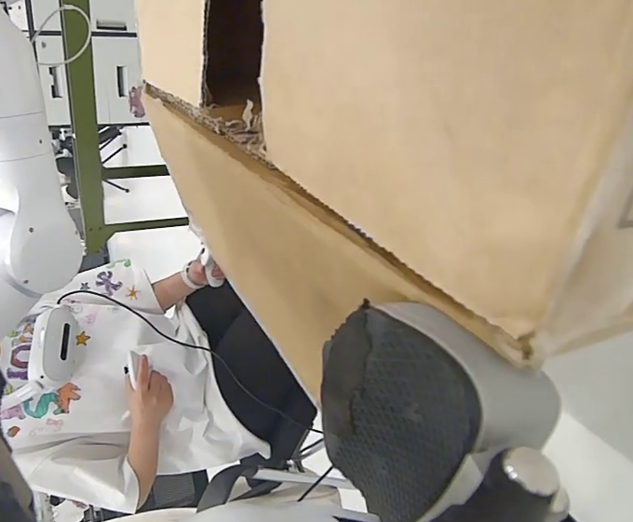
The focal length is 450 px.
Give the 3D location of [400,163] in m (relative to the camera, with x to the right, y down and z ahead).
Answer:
(0.017, -0.020, 0.098)

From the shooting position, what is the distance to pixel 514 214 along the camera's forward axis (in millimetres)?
80

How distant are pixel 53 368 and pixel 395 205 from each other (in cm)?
81.2

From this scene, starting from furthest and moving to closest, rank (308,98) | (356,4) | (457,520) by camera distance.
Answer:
1. (308,98)
2. (356,4)
3. (457,520)

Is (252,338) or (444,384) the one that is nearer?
(444,384)

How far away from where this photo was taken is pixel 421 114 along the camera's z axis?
9.1 centimetres

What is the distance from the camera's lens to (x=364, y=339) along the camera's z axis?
8.9cm

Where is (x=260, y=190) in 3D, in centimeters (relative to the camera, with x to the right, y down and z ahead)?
(-2.0, -2.4, 15.0)

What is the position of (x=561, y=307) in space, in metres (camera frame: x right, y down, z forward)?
(0.041, 0.008, 0.081)

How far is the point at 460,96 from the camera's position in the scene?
0.270 ft

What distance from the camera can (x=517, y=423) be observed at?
0.08 meters

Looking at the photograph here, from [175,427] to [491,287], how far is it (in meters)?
0.86

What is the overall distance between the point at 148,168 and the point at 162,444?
87.7 cm

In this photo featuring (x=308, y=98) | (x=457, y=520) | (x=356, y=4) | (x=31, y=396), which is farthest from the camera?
(x=31, y=396)

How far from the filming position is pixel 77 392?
752 mm

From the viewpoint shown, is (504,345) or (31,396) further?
(31,396)

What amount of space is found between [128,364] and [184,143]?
2.221 ft

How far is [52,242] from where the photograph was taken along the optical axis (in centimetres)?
48.2

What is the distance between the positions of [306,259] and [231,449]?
2.671 feet

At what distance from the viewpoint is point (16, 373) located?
2.373 ft

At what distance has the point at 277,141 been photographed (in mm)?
142

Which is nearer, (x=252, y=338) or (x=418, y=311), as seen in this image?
(x=418, y=311)
